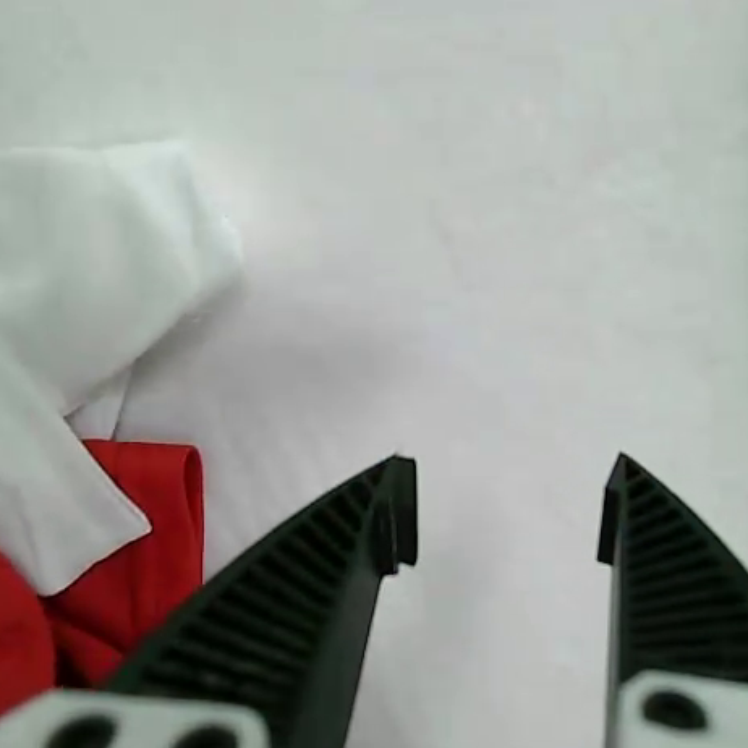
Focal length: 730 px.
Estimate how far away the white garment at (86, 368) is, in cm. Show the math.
Physical size ≈ 10.1 cm
Endpoints: (86, 151), (86, 569)
Apparent size = 569 - 151 = 418 px
Distance from the camera = focal length · physical size / apparent size = 730 · 10.1 / 418 = 17.6 cm
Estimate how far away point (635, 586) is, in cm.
9.3
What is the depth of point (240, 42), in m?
0.165
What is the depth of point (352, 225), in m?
0.175
